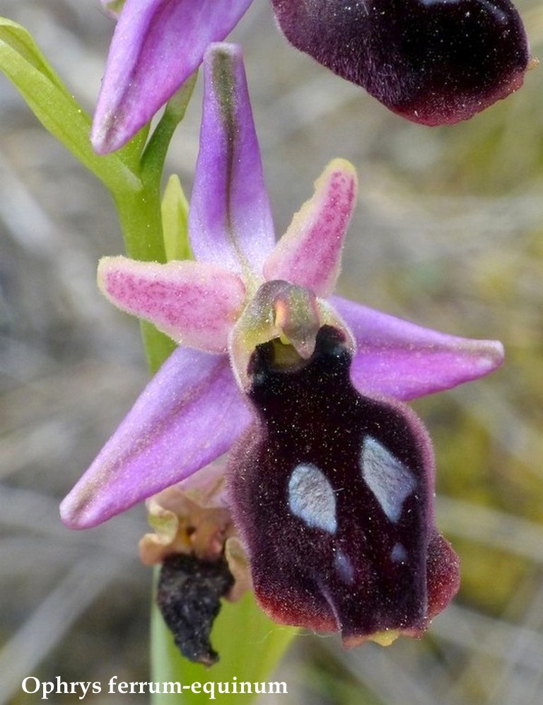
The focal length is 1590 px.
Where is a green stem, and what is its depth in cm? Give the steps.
Location: (149, 211)
Opposite edges: (149, 368), (194, 76)
Apparent size = sqrt((194 - 149)**2 + (368 - 76)**2) = 295 px
Real size ~ 1.4 cm
Distance = focal length * real size / apparent size = 1590 * 1.4 / 295 = 7.5 cm
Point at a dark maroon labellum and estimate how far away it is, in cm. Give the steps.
Location: (338, 501)
Opposite edges: (276, 343), (380, 631)
Apparent size = sqrt((380 - 276)**2 + (631 - 343)**2) = 306 px
Real size ~ 1.3 cm
Distance = focal length * real size / apparent size = 1590 * 1.3 / 306 = 6.8 cm
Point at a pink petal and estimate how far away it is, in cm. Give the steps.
Location: (229, 173)
Opposite edges: (223, 46), (233, 271)
Apparent size = sqrt((233 - 223)**2 + (271 - 46)**2) = 225 px
Real size ~ 1.0 cm
Distance = focal length * real size / apparent size = 1590 * 1.0 / 225 = 7.1 cm
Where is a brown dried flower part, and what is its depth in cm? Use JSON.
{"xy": [196, 526], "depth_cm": 7.7}
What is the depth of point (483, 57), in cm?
6.8
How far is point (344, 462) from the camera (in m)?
0.07
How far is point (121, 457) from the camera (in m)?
0.07
